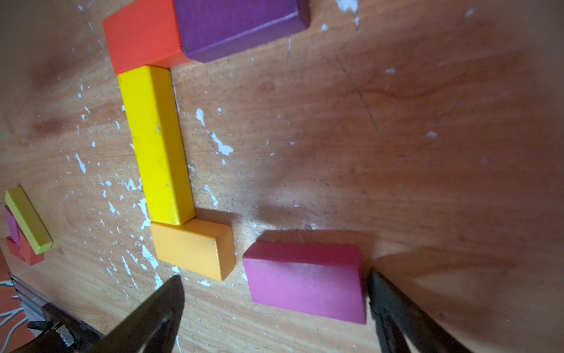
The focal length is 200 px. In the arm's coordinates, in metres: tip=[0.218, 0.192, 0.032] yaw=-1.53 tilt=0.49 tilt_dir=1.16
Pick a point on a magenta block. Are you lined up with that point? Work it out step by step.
Magenta block: pixel (305, 281)
Spot straight below the gripper: (282, 277)
Error right in the picture: about 0.012 m
Error up in the picture: about 0.002 m
Picture right, in the arm's axes = (cos(yaw), sin(yaw)) = (cos(-1.53), sin(-1.53)) = (0.041, -0.999)
Picture up, in the arm's axes = (-sin(yaw), cos(yaw)) = (0.999, 0.041)
Move = error right * picture right + error up * picture up = 0.012 * (0.041, -0.999) + 0.002 * (0.999, 0.041) = (0.002, -0.012) m
Target = tip + move = (0.218, 0.192) + (0.002, -0.012) = (0.220, 0.180) m
Length of the move = sqrt(0.002^2 + (-0.012)^2) = 0.012 m
Lined up (within 0.02 m)? 0.012 < 0.02, so yes
